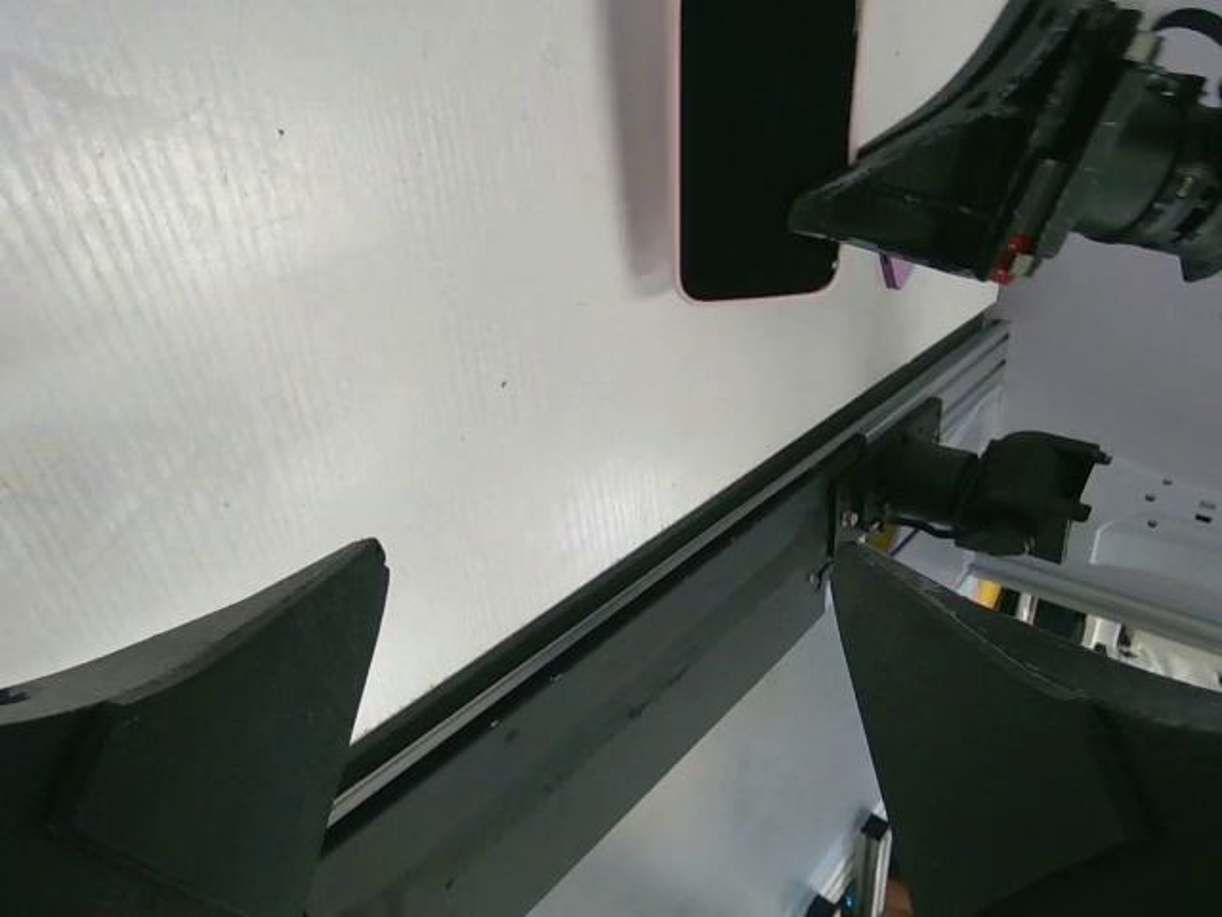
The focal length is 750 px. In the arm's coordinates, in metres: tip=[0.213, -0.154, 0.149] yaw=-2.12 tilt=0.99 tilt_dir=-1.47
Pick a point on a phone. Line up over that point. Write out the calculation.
Phone: at (760, 67)
Where the gripper would land: (276, 429)
Error right in the image ≈ 0.182 m
Error up in the image ≈ 0.114 m
Image right, in the arm's axes = (cos(yaw), sin(yaw)) = (cos(-2.12), sin(-2.12)) = (-0.522, -0.853)
Image up, in the arm's axes = (-sin(yaw), cos(yaw)) = (0.853, -0.522)
Move = error right * image right + error up * image up = 0.182 * (-0.522, -0.853) + 0.114 * (0.853, -0.522) = (0.002, -0.215) m
Goal = tip + move = (0.213, -0.154) + (0.002, -0.215) = (0.215, -0.369) m
Length of the move = sqrt(0.002^2 + (-0.215)^2) = 0.215 m
Lined up already (within 0.02 m)? 0.215 >= 0.02, so no
